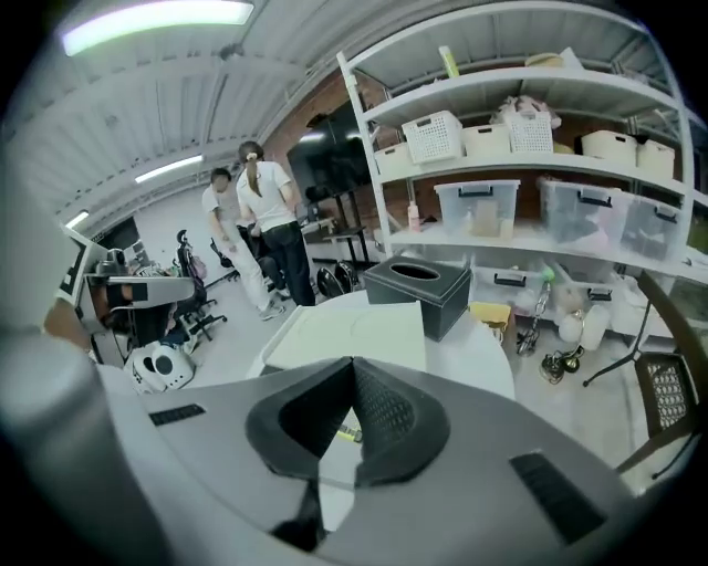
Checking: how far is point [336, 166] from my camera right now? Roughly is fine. 134 centimetres
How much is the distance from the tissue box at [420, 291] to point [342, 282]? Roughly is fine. 138 centimetres
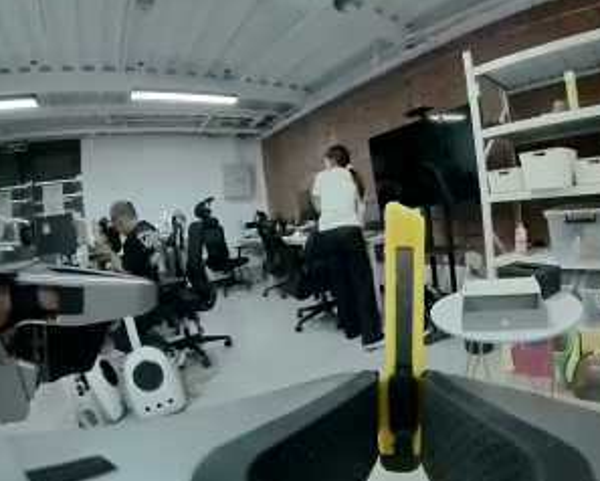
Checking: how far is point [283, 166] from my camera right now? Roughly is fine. 538 centimetres
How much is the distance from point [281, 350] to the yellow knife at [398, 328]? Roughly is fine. 257 centimetres
